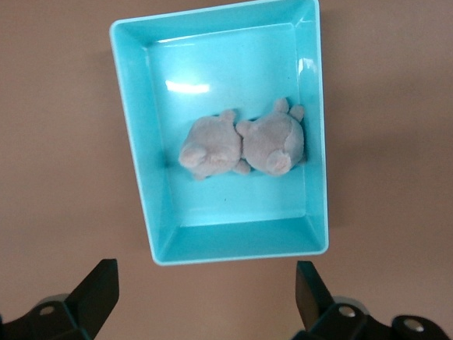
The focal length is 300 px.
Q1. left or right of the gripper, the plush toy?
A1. right

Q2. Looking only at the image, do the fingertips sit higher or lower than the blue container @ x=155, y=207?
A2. lower

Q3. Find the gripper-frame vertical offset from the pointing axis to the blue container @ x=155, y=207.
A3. 2.5 centimetres down

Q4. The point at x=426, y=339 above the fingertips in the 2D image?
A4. no

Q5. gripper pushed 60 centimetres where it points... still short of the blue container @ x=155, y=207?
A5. no

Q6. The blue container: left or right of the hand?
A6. left

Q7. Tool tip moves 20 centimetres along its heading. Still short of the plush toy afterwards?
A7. yes

